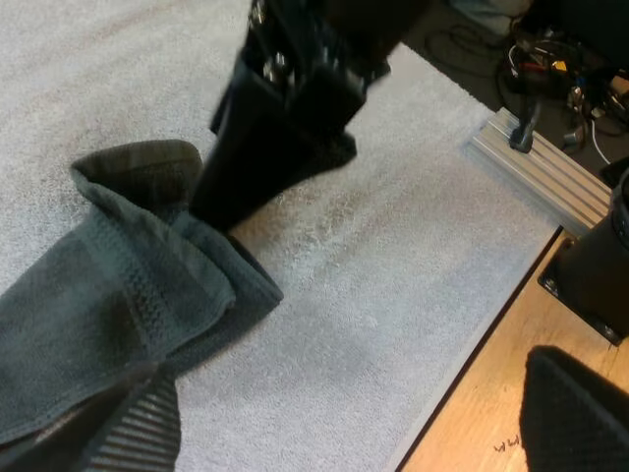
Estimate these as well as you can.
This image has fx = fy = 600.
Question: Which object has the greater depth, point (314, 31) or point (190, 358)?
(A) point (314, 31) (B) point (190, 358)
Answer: (B) point (190, 358)

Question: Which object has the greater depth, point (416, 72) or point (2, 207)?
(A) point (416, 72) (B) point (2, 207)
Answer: (A) point (416, 72)

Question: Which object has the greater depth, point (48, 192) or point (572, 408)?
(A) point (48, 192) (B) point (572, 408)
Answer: (A) point (48, 192)

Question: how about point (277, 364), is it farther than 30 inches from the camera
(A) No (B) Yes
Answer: (A) No

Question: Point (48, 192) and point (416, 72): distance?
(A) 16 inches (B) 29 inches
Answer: (A) 16 inches

